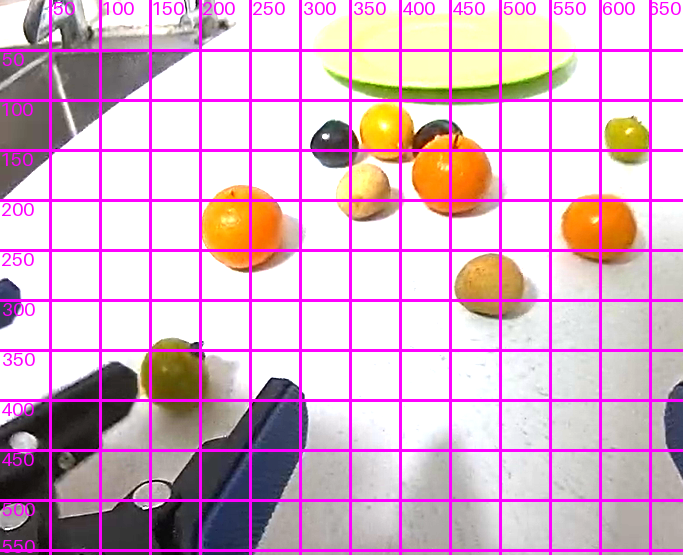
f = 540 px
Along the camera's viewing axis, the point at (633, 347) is 195 mm out.
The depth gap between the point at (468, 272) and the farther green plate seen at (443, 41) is 220 mm.
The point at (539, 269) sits 233 mm from the camera.
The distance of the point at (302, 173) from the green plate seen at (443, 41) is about 214 mm.
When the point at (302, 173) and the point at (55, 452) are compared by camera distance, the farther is the point at (302, 173).
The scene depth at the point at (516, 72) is 350 mm.
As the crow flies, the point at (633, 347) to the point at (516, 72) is 234 mm.
